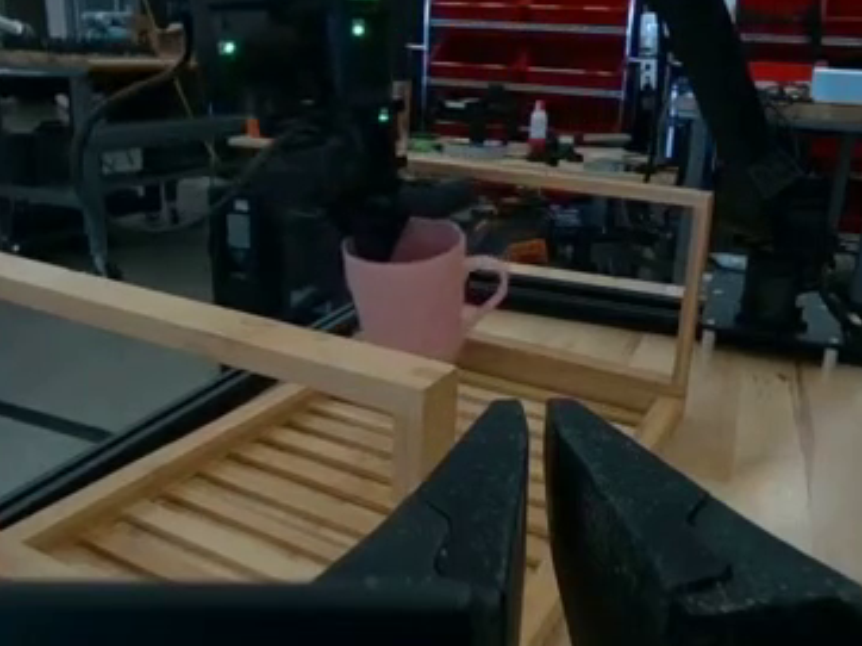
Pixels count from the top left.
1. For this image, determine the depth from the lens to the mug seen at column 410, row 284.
Approximately 52.4 centimetres
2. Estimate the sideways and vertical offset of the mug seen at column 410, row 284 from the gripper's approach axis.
5.5 centimetres left, then 10.7 centimetres down
